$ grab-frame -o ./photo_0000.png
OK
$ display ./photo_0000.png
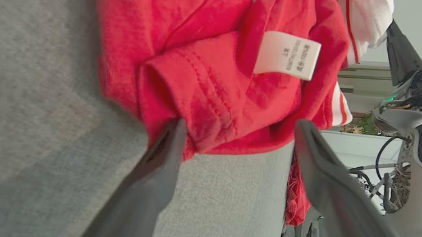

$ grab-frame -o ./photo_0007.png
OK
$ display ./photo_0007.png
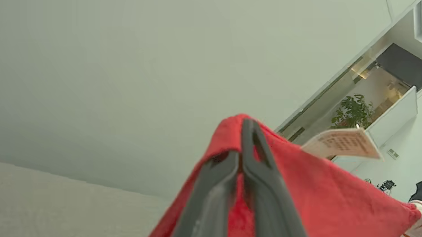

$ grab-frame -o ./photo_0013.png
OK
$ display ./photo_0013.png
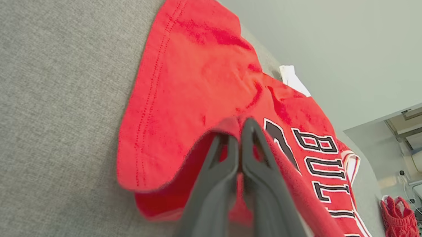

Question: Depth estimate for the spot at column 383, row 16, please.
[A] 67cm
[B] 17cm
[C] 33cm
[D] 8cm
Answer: A

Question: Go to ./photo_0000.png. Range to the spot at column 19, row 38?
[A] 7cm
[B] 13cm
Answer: A

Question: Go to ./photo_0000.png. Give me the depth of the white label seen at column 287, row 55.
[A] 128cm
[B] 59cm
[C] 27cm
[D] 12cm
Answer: D

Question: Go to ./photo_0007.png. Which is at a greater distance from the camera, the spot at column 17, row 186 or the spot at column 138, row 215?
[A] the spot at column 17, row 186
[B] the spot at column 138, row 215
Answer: B

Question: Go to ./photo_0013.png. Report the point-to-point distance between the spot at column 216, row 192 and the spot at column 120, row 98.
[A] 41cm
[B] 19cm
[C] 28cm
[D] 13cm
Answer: D

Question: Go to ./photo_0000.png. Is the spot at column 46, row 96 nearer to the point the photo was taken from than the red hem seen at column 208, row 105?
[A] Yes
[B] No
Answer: A

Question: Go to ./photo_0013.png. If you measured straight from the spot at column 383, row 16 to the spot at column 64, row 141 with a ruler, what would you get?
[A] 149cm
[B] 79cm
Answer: B

